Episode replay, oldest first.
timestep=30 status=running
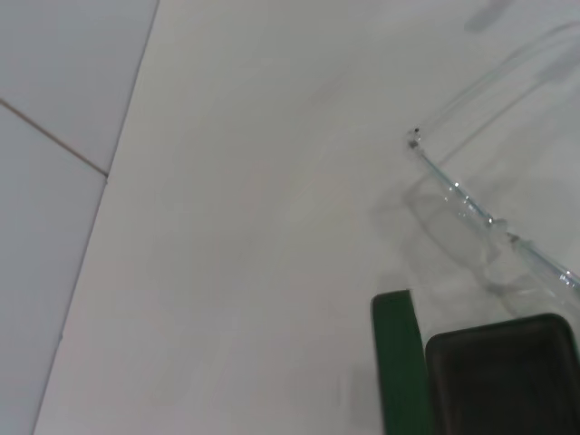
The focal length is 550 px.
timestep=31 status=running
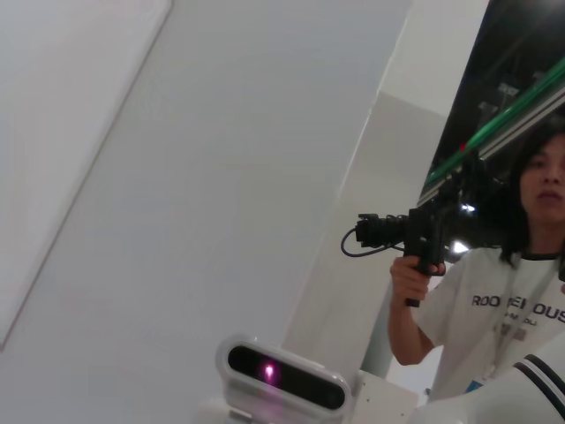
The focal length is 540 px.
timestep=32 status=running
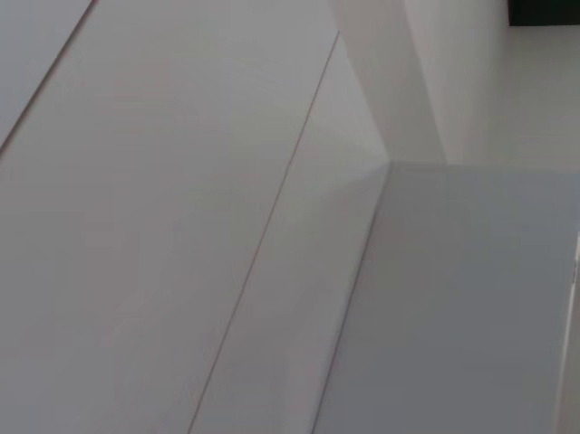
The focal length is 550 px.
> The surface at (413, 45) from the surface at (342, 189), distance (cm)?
69.2 cm
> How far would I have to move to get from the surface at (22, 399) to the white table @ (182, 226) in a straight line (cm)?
approx 24.0 cm
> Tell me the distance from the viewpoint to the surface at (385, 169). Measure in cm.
Around 123.7 cm.
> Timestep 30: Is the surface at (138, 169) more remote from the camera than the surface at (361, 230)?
Yes.
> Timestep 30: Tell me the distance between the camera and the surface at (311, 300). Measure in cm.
32.7 cm, roughly.
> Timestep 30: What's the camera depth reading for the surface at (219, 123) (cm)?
Somewhere near 44.7 cm.
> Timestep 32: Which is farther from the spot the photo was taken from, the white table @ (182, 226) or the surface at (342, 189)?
the surface at (342, 189)
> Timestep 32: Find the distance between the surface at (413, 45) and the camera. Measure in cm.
152.4 cm, roughly.
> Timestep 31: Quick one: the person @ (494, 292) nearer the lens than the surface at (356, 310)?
Yes.
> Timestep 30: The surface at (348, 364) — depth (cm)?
About 29.7 cm.
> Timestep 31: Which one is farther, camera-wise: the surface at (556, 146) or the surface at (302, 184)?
The surface at (556, 146), by depth.
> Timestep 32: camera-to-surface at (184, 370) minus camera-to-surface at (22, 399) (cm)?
The surface at (184, 370) is farther by 19.7 cm.
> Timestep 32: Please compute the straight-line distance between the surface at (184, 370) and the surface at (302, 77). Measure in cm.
I'd say 46.1 cm.
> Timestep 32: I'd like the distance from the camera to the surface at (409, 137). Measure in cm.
I'd estimate 158.6 cm.
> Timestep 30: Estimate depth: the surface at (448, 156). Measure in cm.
It's 32.6 cm away.
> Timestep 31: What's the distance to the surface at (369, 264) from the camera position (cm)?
Roughly 195.8 cm from the viewpoint.
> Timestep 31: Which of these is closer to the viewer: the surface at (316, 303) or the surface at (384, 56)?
The nearer one is the surface at (384, 56).
